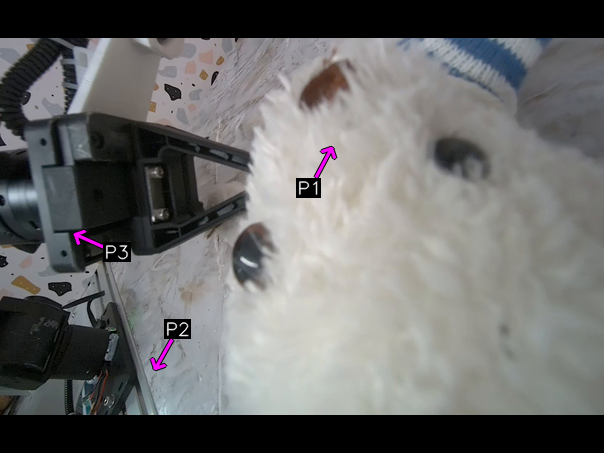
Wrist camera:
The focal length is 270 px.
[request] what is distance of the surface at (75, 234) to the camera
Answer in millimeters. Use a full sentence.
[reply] Seen from the camera, the surface at (75, 234) lies at a depth of 116 mm.
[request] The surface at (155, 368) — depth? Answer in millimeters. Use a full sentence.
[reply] The picture puts the surface at (155, 368) at a depth of 325 mm.
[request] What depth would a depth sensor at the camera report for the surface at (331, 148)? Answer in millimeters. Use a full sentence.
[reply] The z-distance from the camera to the surface at (331, 148) is 63 mm.
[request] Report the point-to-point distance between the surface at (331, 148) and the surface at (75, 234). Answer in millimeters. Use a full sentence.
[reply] Measured point to point, the surface at (331, 148) and the surface at (75, 234) are 122 mm apart.
